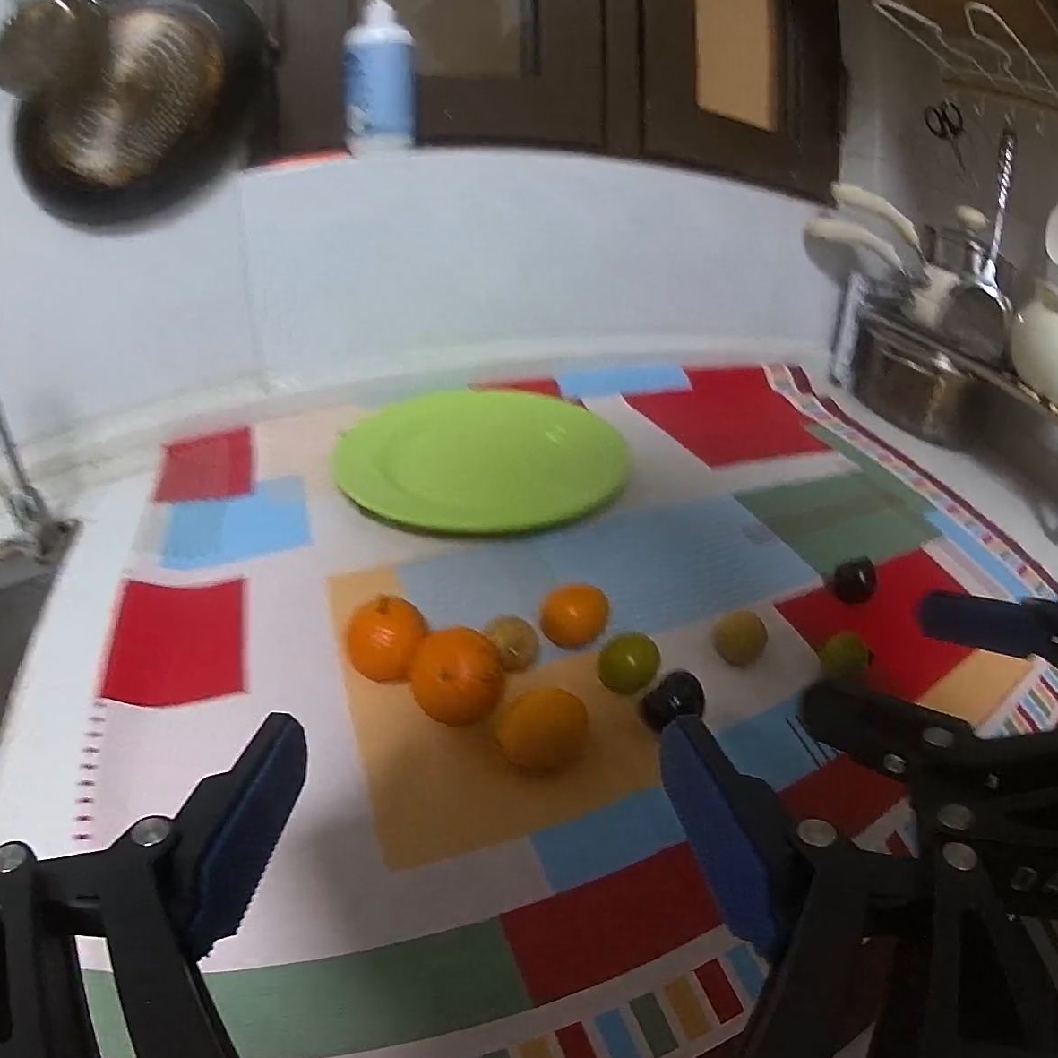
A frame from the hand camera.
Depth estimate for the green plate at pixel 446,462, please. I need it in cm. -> roughly 41.1 cm
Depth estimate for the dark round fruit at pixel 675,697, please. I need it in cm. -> roughly 21.9 cm
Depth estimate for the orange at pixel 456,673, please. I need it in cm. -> roughly 22.0 cm
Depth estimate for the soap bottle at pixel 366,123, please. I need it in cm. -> roughly 33.9 cm
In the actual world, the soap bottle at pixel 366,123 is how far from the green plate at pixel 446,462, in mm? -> roughly 312 mm
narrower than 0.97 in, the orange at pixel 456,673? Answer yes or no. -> no
